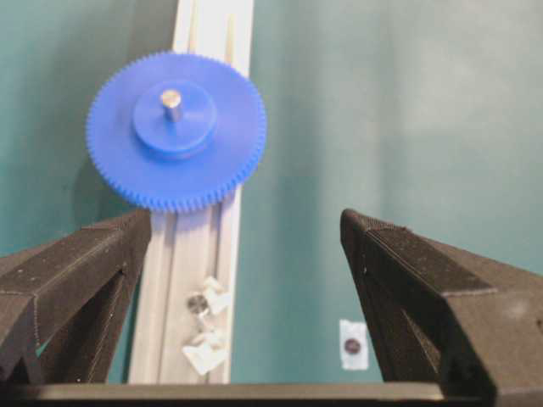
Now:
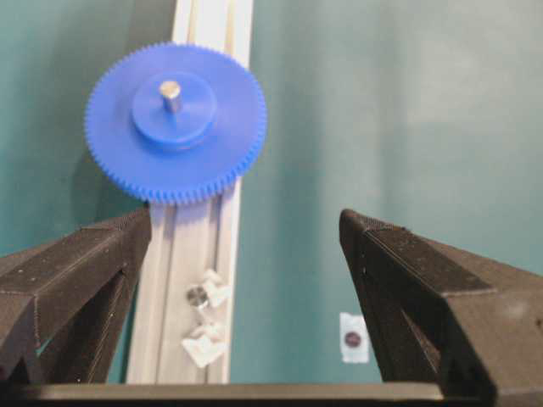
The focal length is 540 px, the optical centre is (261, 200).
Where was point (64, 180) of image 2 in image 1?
[65, 187]
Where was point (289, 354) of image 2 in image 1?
[289, 361]
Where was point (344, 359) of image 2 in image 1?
[344, 366]
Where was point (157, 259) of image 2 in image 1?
[158, 267]
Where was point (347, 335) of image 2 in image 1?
[347, 342]
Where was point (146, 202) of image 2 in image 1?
[147, 210]
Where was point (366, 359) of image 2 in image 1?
[365, 366]
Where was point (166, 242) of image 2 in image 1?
[167, 249]
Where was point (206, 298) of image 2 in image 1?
[207, 306]
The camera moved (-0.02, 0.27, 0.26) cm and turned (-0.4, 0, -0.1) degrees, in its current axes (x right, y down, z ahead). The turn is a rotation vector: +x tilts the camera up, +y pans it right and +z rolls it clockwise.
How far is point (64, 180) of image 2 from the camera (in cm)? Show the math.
Match in image 1: (65, 187)
Lens distortion: small
With the camera's turn undone = (65, 187) rotated by (0.4, 0, 0.1) degrees = (65, 183)
Shift in y = 183 − 180 = 3 px, too small to triangulate
Depth ≈ 41.1 cm
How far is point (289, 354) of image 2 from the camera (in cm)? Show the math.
Match in image 1: (289, 361)
Lens distortion: small
With the camera's turn undone = (289, 361) rotated by (0.4, 0, 0.1) degrees = (289, 357)
Shift in y = 357 − 354 = 3 px, too small to triangulate
Depth ≈ 36.4 cm
